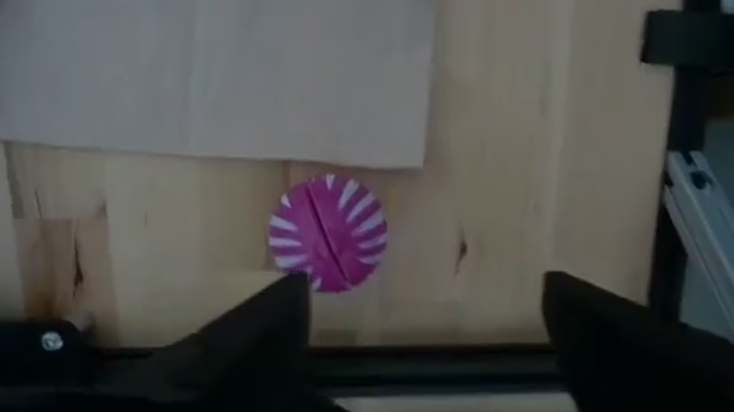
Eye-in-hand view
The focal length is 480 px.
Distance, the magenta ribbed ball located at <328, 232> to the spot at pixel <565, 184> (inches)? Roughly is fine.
Somewhere around 5 in.
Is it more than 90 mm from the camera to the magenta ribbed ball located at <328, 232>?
Yes
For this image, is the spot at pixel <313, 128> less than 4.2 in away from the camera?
No
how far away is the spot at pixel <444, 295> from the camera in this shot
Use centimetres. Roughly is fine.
Close to 25 cm.
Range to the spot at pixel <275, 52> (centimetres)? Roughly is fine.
That's 23 cm.
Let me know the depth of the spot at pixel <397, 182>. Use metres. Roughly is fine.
The camera is 0.24 m from the spot at pixel <397, 182>.
